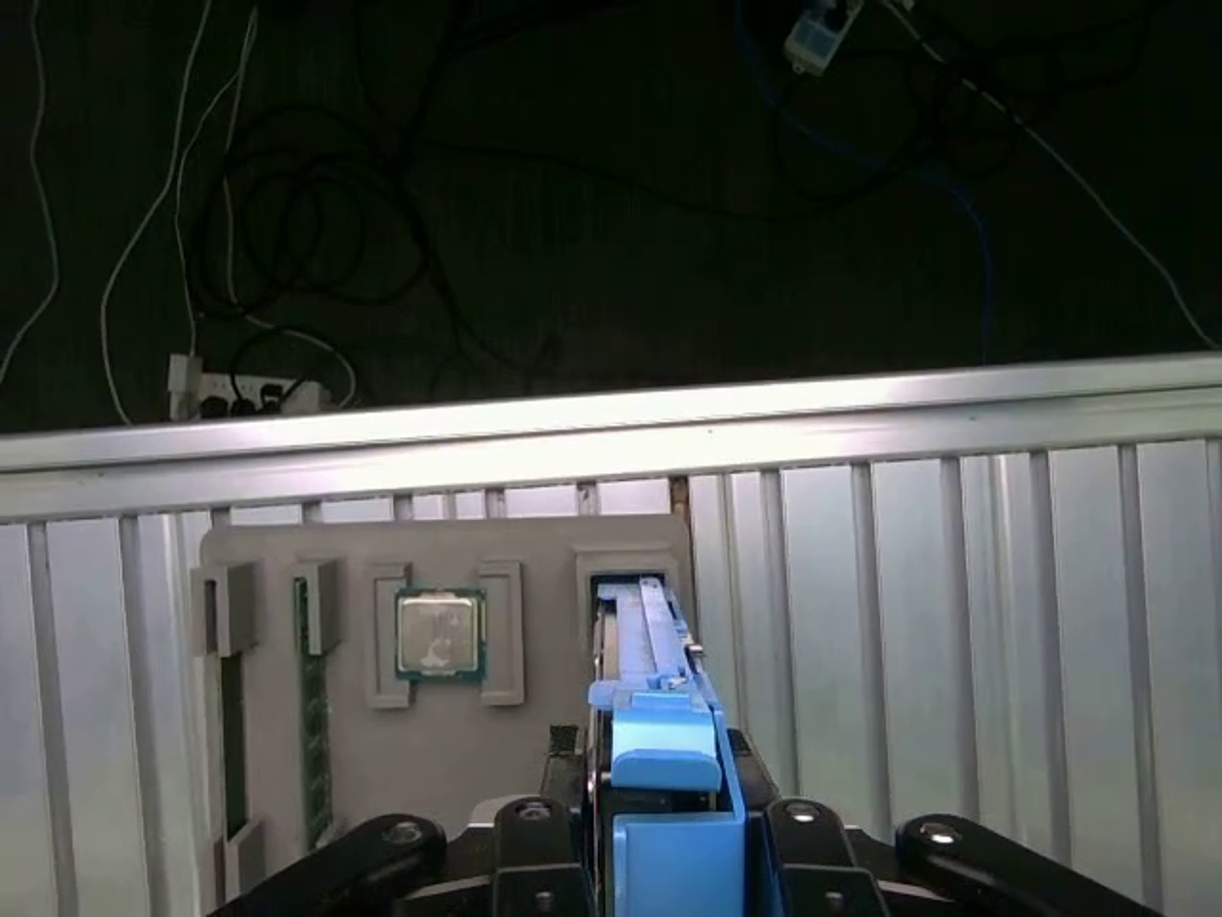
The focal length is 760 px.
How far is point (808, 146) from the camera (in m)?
1.158
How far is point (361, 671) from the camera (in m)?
0.319
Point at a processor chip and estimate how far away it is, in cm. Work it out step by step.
Pixel: (440, 621)
Endpoints: (396, 634), (482, 634)
Apparent span = 482 - 396 = 86 px
True span ~ 3.5 cm
Depth = focal length * true span / apparent span = 760 * 3.5 / 86 = 30.9 cm
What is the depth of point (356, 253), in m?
1.150
